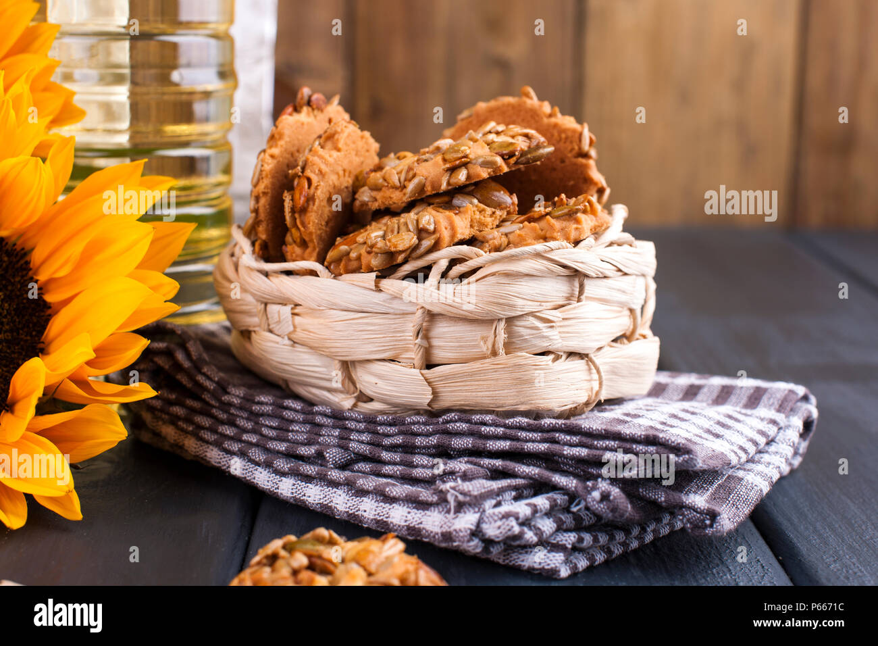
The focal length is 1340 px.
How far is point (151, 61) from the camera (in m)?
0.627
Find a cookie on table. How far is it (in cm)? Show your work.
Position in the image: (336, 563)
Opposite edges: (250, 561), (447, 584)
Span in pixels = √((447 − 250)² + (584 − 561)²) = 198 px
True span ≈ 6.1 cm
Depth = focal length × true span / span in pixels = 1340 × 6.1 / 198 = 41.3 cm
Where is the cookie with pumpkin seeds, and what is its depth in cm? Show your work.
Position in the image: (448, 166)
Opposite edges: (356, 194), (541, 136)
Span in pixels = √((541 − 356)² + (194 − 136)²) = 194 px
True span ≈ 7.2 cm
Depth = focal length × true span / span in pixels = 1340 × 7.2 / 194 = 49.7 cm
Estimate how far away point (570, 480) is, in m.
0.455
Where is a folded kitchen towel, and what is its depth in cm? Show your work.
Position in the image: (488, 459)
Opposite edges: (135, 428), (789, 470)
Span in pixels = √((789 − 135)² + (470 − 428)²) = 655 px
True span ≈ 23.1 cm
Depth = focal length × true span / span in pixels = 1340 × 23.1 / 655 = 47.3 cm
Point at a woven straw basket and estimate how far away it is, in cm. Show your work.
Position in the image: (453, 328)
Opposite edges: (231, 335), (650, 321)
Span in pixels = √((650 − 231)² + (335 − 321)²) = 419 px
True span ≈ 15.3 cm
Depth = focal length × true span / span in pixels = 1340 × 15.3 / 419 = 48.9 cm
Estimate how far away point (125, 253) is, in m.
0.469
